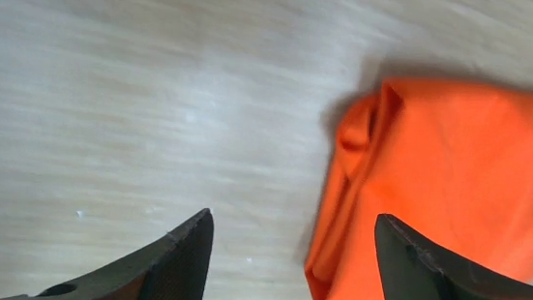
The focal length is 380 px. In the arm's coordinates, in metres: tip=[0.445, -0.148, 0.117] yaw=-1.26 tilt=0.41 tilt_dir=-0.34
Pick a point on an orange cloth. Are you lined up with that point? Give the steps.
Orange cloth: pixel (492, 170)
Going straight down, the gripper lands at: (255, 113)
Error right in the image ≈ 0.169 m
Error up in the image ≈ -0.052 m
Image right, in the arm's axes = (cos(yaw), sin(yaw)) = (cos(-1.26), sin(-1.26)) = (0.306, -0.952)
Image up, in the arm's axes = (-sin(yaw), cos(yaw)) = (0.952, 0.306)
Move = error right * image right + error up * image up = 0.169 * (0.306, -0.952) + (-0.052) * (0.952, 0.306) = (0.002, -0.177) m
Target = tip + move = (0.445, -0.148) + (0.002, -0.177) = (0.447, -0.325) m
Length of the move = sqrt(0.002^2 + (-0.177)^2) = 0.177 m
Lined up (within 0.02 m)? 0.177 >= 0.02, so no
